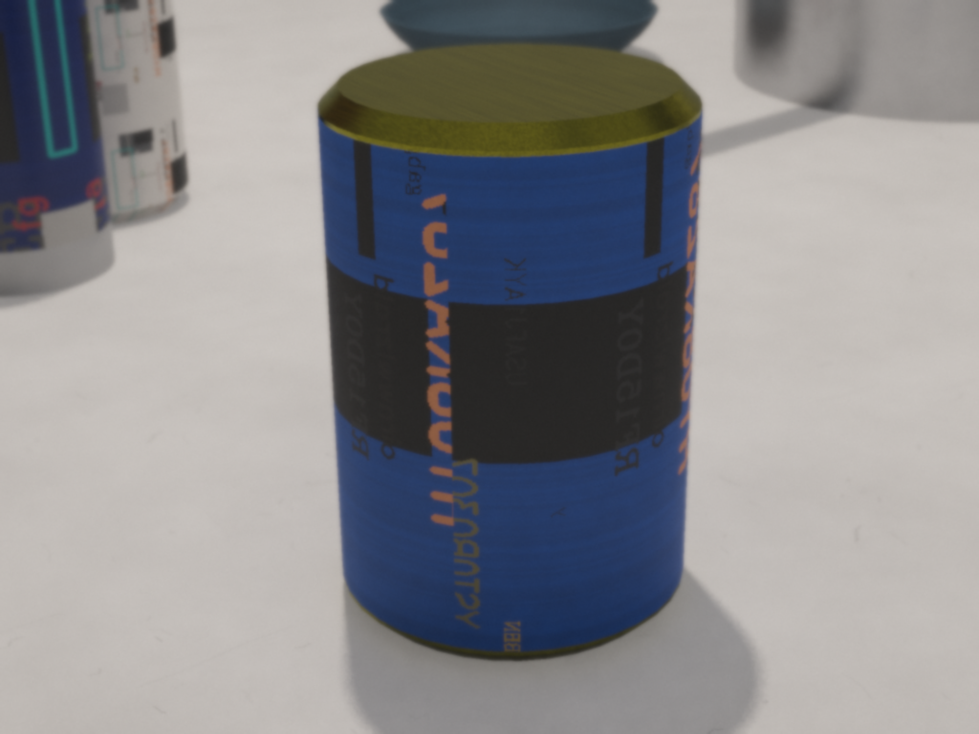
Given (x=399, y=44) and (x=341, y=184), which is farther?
(x=399, y=44)

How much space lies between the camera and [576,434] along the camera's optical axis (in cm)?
29.2

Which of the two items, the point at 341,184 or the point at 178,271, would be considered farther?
the point at 178,271

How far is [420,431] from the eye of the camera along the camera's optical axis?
29.4 cm

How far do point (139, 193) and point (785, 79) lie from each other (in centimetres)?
31.8

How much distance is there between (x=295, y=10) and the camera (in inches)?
37.90

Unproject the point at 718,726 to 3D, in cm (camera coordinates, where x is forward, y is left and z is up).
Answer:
(29.4, -4.3, -6.7)

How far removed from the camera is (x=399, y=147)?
27.4 centimetres

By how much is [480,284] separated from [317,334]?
0.203m

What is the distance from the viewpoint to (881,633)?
1.057ft

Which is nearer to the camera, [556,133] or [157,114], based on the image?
[556,133]

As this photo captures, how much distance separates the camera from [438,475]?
0.296 meters

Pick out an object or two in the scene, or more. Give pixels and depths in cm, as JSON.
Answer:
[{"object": "bowl", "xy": [518, 22], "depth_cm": 85.7}]

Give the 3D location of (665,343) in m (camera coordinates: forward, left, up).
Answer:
(0.298, -0.033, 0.004)

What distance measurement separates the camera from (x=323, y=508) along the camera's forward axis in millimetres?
374

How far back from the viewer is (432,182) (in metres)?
0.274

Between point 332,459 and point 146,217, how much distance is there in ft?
0.721

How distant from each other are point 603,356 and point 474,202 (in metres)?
0.039
